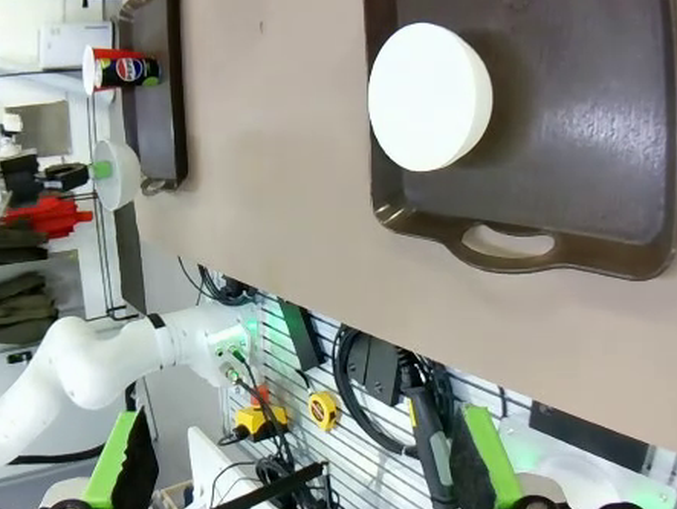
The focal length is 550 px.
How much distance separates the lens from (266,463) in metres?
1.06

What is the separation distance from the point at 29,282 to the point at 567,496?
400.3 cm

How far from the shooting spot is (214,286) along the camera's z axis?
1.14 metres

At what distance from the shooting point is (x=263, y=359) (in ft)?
3.61

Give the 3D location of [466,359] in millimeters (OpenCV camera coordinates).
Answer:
(118, 95, 492)

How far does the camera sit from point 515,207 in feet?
1.38

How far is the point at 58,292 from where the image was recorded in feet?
12.46

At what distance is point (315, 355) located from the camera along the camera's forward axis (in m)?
0.94

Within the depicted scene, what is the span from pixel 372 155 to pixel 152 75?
615 millimetres

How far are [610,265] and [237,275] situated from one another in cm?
58.3

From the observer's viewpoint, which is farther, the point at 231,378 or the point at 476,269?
the point at 231,378

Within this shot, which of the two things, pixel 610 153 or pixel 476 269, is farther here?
pixel 476 269

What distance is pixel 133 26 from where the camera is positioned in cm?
102.5

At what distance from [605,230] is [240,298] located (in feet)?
2.74

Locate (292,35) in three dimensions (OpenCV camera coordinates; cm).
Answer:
(-5.0, -25.8, 61.7)

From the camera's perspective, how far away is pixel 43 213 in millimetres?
3514

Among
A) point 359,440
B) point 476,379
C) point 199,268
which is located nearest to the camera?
point 476,379

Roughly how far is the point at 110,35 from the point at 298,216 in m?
3.87

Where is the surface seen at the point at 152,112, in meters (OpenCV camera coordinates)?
(-0.354, -0.276, 0.997)

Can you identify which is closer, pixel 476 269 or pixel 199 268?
pixel 476 269

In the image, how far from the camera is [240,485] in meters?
1.14

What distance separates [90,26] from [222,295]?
11.488 feet

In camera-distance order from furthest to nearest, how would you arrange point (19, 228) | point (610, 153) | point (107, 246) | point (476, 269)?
point (107, 246)
point (19, 228)
point (476, 269)
point (610, 153)
